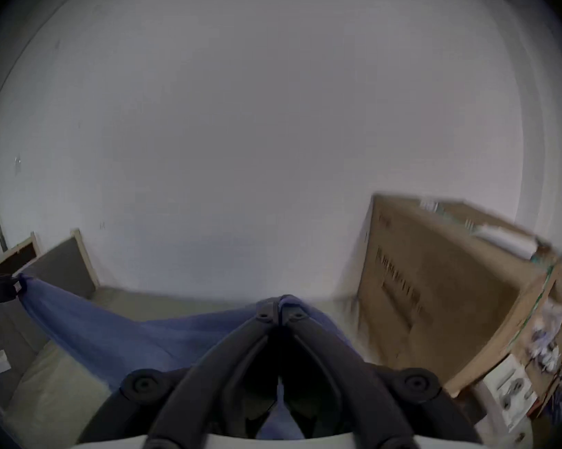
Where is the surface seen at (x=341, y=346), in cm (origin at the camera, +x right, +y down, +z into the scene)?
(2.4, 4.8, 6.6)

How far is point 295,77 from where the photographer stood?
530 millimetres

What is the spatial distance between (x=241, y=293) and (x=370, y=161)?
2.475 ft

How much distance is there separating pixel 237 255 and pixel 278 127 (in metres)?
0.505

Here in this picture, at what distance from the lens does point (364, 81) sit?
52.6cm

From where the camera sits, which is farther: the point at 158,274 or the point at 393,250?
the point at 158,274

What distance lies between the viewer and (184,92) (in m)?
0.535

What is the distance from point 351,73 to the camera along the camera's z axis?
1.696ft

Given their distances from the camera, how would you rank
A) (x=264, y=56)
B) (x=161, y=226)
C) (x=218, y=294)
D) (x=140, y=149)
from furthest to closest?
(x=218, y=294) → (x=161, y=226) → (x=140, y=149) → (x=264, y=56)

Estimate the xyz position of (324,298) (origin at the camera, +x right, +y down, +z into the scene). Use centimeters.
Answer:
(19.6, 32.9, 81.4)

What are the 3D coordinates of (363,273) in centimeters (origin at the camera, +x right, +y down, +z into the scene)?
(35.4, 21.2, 77.6)

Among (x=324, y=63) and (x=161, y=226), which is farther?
(x=161, y=226)

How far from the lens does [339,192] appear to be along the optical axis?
677 mm

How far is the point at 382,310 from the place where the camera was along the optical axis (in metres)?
0.580

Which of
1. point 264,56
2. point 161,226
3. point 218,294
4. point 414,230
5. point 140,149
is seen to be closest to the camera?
point 414,230

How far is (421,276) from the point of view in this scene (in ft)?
1.286

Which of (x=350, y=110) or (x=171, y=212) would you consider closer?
(x=350, y=110)

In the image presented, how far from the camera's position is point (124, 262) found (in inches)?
31.04

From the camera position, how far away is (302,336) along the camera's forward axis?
7.5cm

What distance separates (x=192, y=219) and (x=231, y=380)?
0.738 m

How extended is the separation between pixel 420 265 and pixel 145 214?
3.211 ft

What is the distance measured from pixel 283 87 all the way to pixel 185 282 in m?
0.893

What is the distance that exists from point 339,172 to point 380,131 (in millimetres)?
223
